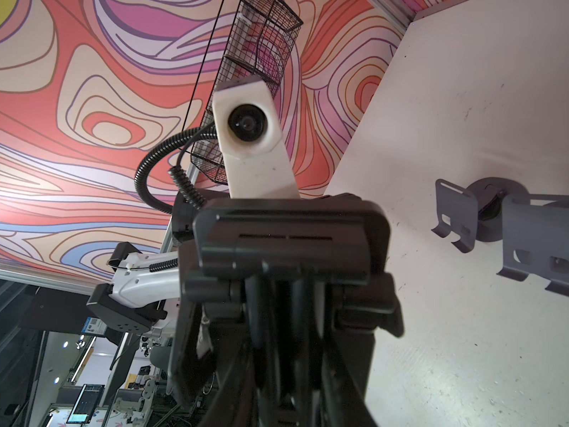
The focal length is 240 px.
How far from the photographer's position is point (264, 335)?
0.260 ft

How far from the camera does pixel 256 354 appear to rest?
0.082 meters

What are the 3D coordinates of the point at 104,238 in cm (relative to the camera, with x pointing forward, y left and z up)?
(71.2, 52.3, -6.8)

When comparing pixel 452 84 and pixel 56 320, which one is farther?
pixel 56 320

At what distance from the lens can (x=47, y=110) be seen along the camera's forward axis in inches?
22.34

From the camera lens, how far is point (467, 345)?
0.295m

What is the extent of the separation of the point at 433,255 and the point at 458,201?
0.112 m

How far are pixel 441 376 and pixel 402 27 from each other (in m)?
0.770

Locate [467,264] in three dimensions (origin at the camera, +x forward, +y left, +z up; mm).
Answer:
(323, -253, -67)

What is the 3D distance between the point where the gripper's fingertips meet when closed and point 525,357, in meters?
0.308

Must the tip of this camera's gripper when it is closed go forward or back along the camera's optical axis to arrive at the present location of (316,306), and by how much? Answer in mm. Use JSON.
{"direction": "back", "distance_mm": 19}

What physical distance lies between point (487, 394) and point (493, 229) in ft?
0.596

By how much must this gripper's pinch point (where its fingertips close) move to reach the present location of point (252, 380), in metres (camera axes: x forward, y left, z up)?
(-0.025, 0.013, 0.005)

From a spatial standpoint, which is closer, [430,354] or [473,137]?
[430,354]

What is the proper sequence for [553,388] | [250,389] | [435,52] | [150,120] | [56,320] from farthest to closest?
[56,320] → [150,120] → [435,52] → [553,388] → [250,389]

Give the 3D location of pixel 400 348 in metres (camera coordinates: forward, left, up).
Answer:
(0.371, -0.183, -0.198)

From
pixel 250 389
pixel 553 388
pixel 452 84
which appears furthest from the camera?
pixel 452 84

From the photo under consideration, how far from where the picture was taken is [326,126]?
2.390ft

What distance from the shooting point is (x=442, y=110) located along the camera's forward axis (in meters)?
0.438

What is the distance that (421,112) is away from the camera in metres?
0.483

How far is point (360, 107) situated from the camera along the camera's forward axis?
2.384ft

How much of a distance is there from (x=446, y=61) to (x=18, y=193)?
1033 millimetres

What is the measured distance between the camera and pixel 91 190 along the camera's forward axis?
65.5 centimetres

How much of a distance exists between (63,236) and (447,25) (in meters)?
1.069

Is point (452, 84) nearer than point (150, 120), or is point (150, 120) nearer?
point (452, 84)

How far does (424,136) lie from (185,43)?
0.569 m

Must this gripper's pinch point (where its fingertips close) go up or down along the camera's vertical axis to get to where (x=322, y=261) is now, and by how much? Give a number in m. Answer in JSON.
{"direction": "up", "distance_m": 0.038}
